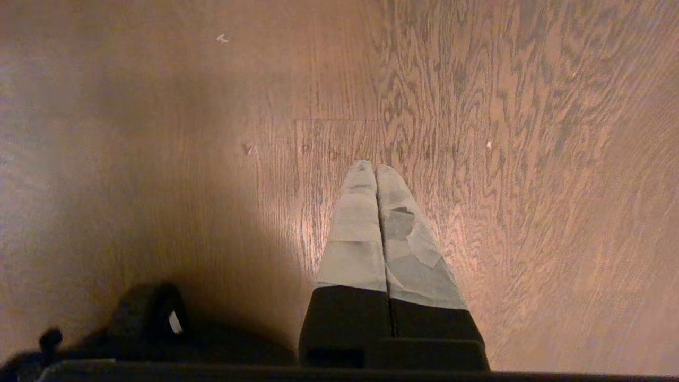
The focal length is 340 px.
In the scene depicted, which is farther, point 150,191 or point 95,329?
point 95,329

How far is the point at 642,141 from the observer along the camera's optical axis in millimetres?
531

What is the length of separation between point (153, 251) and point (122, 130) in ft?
0.68

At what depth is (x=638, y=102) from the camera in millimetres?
507

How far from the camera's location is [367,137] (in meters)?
0.52

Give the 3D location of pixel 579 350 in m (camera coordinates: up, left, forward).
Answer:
(-0.322, -0.490, 0.692)

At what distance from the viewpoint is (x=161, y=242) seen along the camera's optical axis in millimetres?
579

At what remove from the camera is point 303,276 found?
612 mm

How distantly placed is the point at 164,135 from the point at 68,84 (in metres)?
0.14

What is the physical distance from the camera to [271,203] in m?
0.56

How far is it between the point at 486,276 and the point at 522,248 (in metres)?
0.08

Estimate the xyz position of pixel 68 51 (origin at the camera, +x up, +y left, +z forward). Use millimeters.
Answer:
(193, 370, 461)

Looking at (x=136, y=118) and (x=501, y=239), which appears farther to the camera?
(x=501, y=239)

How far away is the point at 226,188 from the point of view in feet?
1.78

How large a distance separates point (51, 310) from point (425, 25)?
80.5 centimetres

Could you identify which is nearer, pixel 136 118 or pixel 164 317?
pixel 136 118

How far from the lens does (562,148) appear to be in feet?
1.75
